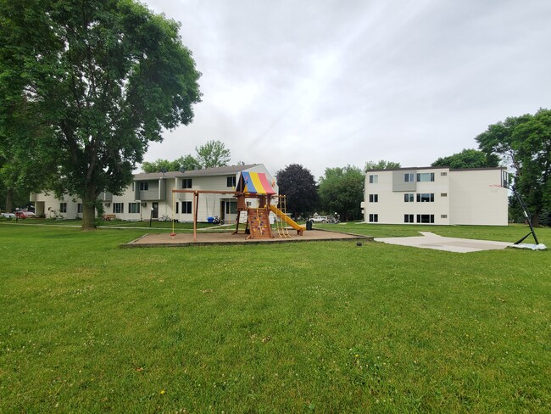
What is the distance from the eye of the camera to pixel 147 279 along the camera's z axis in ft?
20.4

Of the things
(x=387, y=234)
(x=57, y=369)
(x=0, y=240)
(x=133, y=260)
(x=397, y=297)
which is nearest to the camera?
(x=57, y=369)

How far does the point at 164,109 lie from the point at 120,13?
6.25 metres

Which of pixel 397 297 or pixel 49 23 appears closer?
pixel 397 297

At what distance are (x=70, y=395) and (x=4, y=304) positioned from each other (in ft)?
11.9

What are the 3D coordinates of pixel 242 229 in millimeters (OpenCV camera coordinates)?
(-2650, 1778, 20609)

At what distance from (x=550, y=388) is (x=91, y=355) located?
481 centimetres

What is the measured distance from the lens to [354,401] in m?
2.36

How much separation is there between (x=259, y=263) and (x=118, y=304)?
4.18 m

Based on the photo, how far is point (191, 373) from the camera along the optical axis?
8.89 feet

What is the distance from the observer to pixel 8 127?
52.2 ft

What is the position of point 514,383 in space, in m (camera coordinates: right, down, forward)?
(2.37, 1.75, 2.58)

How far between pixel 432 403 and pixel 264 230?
518 inches

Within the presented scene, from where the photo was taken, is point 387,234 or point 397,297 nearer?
point 397,297

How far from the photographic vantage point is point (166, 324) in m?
3.83

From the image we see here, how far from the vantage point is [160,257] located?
9.04 metres

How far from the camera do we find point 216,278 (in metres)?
6.30

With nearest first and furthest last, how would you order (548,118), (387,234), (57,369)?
(57,369) < (387,234) < (548,118)

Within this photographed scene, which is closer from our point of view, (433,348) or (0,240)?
(433,348)

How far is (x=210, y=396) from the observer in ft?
7.84

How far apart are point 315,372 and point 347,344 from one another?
75 cm

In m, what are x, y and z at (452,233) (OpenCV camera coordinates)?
(14.36, 2.17, 21.16)

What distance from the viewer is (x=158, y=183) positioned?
116 feet
